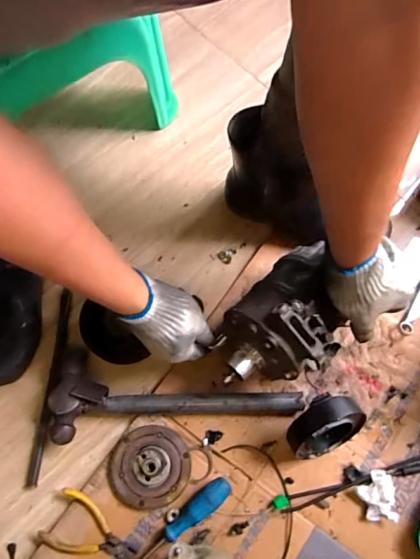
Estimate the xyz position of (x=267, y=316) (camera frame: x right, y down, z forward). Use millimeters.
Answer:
(62, 42, 454)

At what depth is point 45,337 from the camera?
577mm

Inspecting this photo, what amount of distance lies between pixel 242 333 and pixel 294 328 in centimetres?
6.1

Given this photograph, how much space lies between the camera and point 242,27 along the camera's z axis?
0.78 m

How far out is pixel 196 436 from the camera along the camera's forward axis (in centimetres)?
52.9

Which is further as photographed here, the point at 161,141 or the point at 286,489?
the point at 161,141

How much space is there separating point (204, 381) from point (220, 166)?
1.124 feet

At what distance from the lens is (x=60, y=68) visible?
508mm

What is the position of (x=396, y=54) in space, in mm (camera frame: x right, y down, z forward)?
(112, -134, 268)

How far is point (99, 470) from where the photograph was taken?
50.9 centimetres

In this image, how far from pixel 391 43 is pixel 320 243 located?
26.4 centimetres

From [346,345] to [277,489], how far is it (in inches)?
8.62

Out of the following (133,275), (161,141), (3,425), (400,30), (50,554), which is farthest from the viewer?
(161,141)

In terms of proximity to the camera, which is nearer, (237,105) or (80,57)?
(80,57)

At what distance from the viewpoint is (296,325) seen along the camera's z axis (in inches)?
17.38

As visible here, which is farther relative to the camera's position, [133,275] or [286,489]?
[286,489]

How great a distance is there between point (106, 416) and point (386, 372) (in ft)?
1.28

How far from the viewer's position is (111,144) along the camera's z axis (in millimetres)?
685

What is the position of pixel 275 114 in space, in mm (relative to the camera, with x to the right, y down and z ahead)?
(68, -172, 456)

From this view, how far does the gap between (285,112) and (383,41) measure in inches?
7.21

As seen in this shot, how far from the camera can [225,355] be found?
0.56 m

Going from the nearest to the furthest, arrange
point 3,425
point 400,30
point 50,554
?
point 400,30
point 50,554
point 3,425

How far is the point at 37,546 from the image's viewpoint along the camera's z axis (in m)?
0.48
